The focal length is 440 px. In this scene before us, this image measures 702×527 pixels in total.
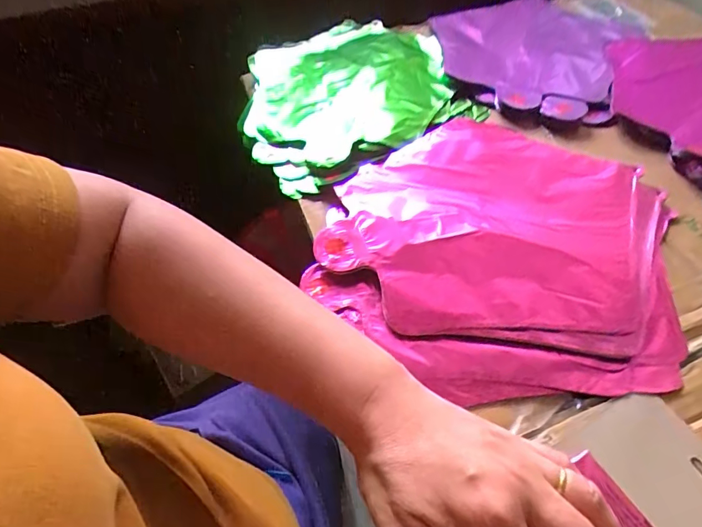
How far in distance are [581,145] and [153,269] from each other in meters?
0.396

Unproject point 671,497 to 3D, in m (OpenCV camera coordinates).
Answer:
(0.174, 0.127, 0.241)

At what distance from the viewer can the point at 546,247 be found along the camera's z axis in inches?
13.22

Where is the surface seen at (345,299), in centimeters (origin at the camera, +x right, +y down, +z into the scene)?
(-0.4, 2.7, 32.6)

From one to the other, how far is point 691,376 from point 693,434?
0.038 meters

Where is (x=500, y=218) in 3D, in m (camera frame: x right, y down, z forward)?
(0.119, -0.036, 0.353)

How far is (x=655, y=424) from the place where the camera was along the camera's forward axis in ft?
0.869

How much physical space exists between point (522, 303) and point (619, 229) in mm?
112

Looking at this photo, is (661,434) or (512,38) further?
(512,38)

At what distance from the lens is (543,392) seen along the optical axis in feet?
0.922

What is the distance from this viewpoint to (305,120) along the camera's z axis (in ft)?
1.562

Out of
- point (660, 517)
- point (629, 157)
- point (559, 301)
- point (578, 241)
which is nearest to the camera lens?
point (660, 517)

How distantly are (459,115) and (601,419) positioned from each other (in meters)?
0.321

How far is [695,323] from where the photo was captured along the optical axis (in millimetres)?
305

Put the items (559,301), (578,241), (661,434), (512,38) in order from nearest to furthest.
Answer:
(661,434) → (559,301) → (578,241) → (512,38)

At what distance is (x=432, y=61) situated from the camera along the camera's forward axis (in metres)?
0.532

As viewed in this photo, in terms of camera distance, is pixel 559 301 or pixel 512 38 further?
pixel 512 38

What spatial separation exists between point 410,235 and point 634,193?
0.195 m

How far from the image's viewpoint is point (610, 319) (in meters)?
0.298

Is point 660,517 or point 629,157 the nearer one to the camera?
point 660,517

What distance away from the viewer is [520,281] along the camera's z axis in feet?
1.034

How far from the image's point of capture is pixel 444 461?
0.690 ft

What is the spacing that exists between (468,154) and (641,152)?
0.165 metres
